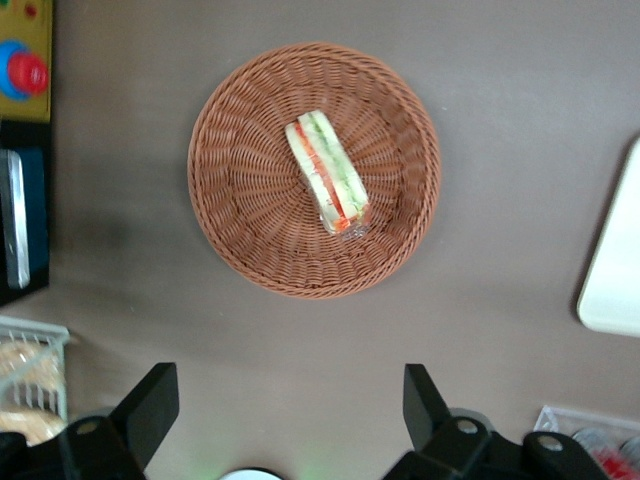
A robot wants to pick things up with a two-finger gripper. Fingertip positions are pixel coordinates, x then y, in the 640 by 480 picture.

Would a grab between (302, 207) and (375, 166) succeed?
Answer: Yes

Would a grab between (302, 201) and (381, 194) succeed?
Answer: Yes

